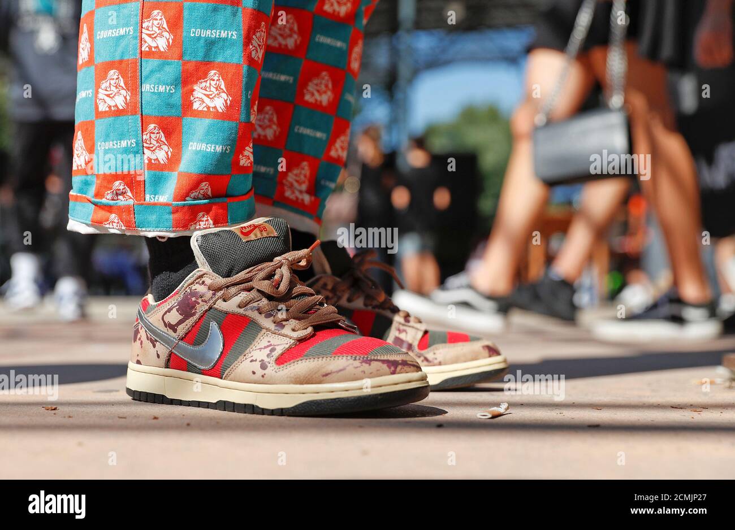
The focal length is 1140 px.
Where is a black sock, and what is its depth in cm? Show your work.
Pixel: (168, 264)
Edges: (159, 301), (176, 237)
Span in the image = √((176 − 159)² + (301 − 237)²) = 66 px
Real span ≈ 6.8 cm
Depth = focal length × real span ÷ span in the image = 1140 × 6.8 ÷ 66 = 117.5 cm
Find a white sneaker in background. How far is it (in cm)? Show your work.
Pixel: (70, 298)
Edges: (70, 276), (70, 321)
Span in the image = 321 − 276 = 45 px
Real span ≈ 11.0 cm
Depth = focal length × real span ÷ span in the image = 1140 × 11.0 ÷ 45 = 278.7 cm
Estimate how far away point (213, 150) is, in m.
1.13
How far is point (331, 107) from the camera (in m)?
1.41
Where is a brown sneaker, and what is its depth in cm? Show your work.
Pixel: (261, 337)
Edges: (139, 306), (426, 381)
Span in the image = √((426 − 139)² + (381 − 306)²) = 297 px
Real span ≈ 29.0 cm
Depth = focal length × real span ÷ span in the image = 1140 × 29.0 ÷ 297 = 111.3 cm
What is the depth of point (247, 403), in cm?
109.3
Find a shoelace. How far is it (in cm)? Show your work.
Pixel: (281, 291)
Edges: (212, 282), (343, 317)
Span in the image = √((343 − 212)² + (317 − 282)²) = 136 px
Real span ≈ 13.3 cm
Depth = focal length × real span ÷ span in the image = 1140 × 13.3 ÷ 136 = 111.5 cm
